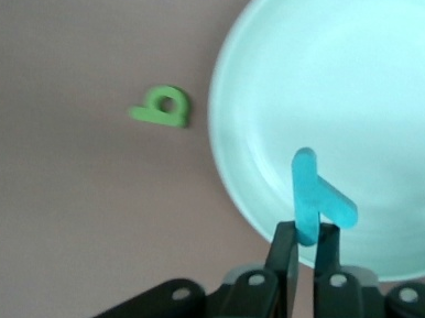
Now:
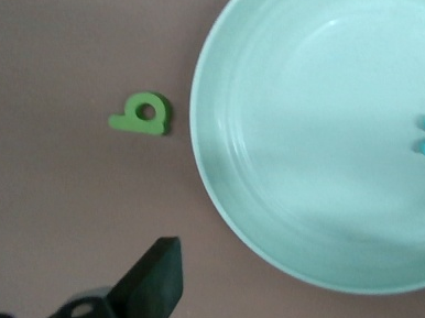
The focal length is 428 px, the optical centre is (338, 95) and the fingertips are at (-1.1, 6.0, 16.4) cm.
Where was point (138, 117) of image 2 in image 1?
[158, 109]
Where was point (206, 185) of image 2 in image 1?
[222, 175]
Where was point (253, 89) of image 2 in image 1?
[270, 86]
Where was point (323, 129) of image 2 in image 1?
[333, 126]
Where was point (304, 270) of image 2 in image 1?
[310, 257]
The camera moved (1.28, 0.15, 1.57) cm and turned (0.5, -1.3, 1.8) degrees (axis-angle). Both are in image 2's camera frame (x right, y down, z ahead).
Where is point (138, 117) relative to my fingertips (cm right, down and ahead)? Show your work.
Same point in image 1: (158, 109)
Lens distortion: small
With the camera's turn undone = (158, 109) rotated by (-0.5, 1.3, -1.8) degrees = (170, 118)
Disparity in x = 170 - 138 = 32 px
Pixels from centre = 170 - 338 = -168 px
Depth = (focal length · move right - pixels from centre · move ahead) / disparity = (428 · 1.28 - (-168) · 1.57) / 32 = (547.84 - (-263.76)) / 32 = 811.6 / 32 = 25.4 cm
Right of the camera = (x - centre x) · depth / focal length = (138 - 338) · 25.4 / 428 = -11.9 cm
Down from the camera = (y - centre y) · depth / focal length = (117 - 95) · 25.4 / 428 = 1.3 cm
Offset = (right, down, depth) - fingertips = (-11.9, 1.3, 25.4) - (-1.1, 6.0, 16.4) = (-10.8, -4.7, 9.0) cm
Would the fingertips close on that exact spot? no
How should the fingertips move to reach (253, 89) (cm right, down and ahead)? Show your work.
Same point in image 1: (270, 86)
Lens distortion: small
With the camera's turn undone = (270, 86) rotated by (-0.5, 1.3, -1.8) degrees = (280, 92)
Disparity in x = 280 - 253 = 27 px
Pixels from centre = 280 - 338 = -58 px
Depth = (focal length · move right - pixels from centre · move ahead) / disparity = (428 · 1.28 - (-58) · 1.57) / 27 = (547.84 - (-91.06)) / 27 = 638.9 / 27 = 23.7 cm
Right of the camera = (x - centre x) · depth / focal length = (253 - 338) · 23.7 / 428 = -4.7 cm
Down from the camera = (y - centre y) · depth / focal length = (89 - 95) · 23.7 / 428 = -0.3 cm
Offset = (right, down, depth) - fingertips = (-4.7, -0.3, 23.7) - (-1.1, 6.0, 16.4) = (-3.6, -6.3, 7.3) cm
Would the fingertips close on that exact spot? no
